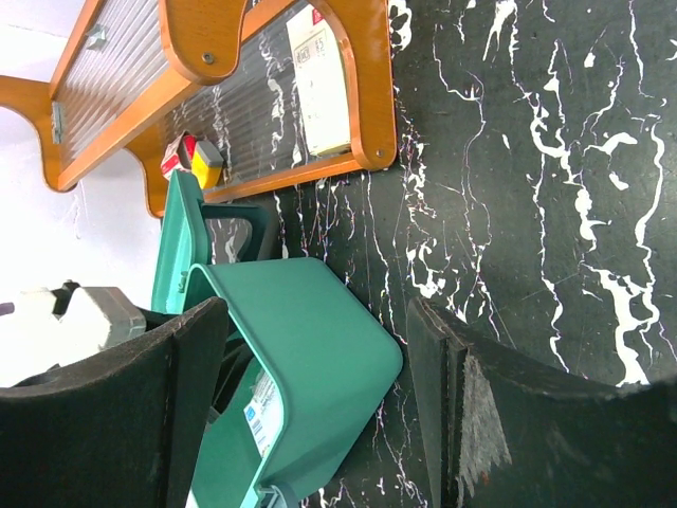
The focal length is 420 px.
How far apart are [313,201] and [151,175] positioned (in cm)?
37.5

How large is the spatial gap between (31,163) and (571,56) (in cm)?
73.6

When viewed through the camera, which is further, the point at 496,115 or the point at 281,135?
the point at 281,135

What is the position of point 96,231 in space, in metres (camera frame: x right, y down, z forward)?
(-0.412, -0.045, 0.701)

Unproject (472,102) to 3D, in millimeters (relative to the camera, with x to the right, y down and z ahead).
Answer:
(89, -104, 277)

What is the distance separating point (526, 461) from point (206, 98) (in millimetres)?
592

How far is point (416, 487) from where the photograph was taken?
1.129 feet

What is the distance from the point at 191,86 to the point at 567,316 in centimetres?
25.6

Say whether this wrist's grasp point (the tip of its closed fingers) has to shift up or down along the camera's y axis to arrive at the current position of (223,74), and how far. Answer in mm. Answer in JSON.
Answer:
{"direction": "up", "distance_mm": 118}

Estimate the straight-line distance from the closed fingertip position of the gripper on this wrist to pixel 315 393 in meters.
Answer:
0.147

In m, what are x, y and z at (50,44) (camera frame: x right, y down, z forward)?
(-0.470, -0.346, 0.669)

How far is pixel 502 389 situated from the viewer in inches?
2.68

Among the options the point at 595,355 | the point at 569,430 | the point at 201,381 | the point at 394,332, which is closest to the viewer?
the point at 569,430

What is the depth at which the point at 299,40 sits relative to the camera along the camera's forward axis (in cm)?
33.2

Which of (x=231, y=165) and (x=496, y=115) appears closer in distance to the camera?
(x=496, y=115)

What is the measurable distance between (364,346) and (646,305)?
0.184m

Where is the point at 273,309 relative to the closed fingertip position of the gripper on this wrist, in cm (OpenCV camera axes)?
(-4.1, 2.2, 16.4)

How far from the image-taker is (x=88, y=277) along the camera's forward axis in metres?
0.694

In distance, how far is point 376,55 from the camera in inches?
12.33

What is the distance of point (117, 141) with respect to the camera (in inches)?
13.53

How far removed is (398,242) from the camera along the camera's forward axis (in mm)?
335

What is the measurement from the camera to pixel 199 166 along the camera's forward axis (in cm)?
53.8

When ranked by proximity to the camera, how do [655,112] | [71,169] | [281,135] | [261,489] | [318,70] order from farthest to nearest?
1. [71,169]
2. [281,135]
3. [318,70]
4. [261,489]
5. [655,112]

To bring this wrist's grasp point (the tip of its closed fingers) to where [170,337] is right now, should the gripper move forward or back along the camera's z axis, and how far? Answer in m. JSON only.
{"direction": "back", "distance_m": 0.050}

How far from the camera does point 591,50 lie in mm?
223

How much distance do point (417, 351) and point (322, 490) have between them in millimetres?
388

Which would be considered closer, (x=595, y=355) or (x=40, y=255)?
(x=595, y=355)
